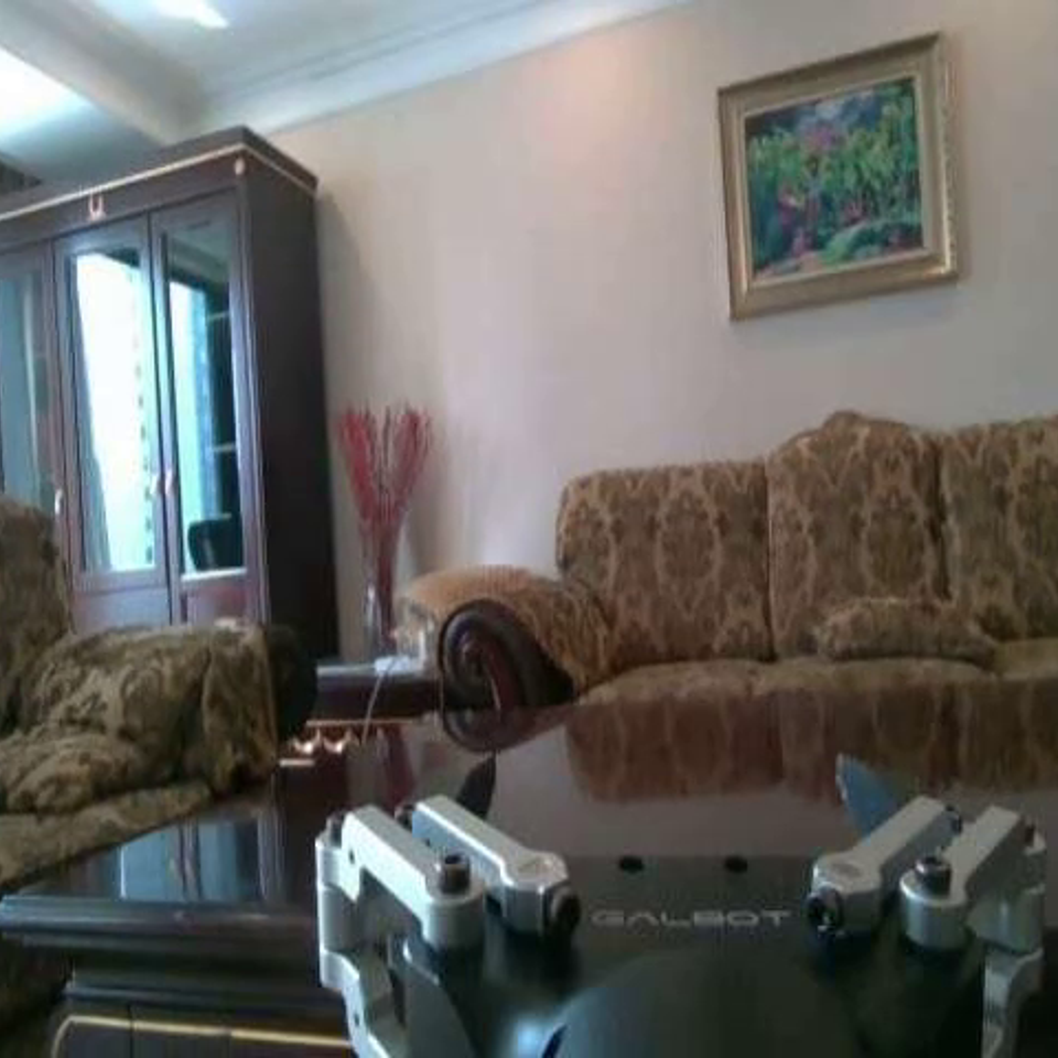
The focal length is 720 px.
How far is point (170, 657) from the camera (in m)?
1.530
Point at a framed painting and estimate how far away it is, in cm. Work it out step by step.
Location: (838, 173)
Edges: (723, 182), (952, 169)
Size in the image = sqrt((952 - 723)**2 + (182 - 169)**2) = 229 px
Real size ~ 80.0 cm
Depth = focal length * real size / size in the image = 720 * 80.0 / 229 = 251.5 cm
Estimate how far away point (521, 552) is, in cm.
292.1
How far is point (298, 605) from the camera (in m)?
2.907
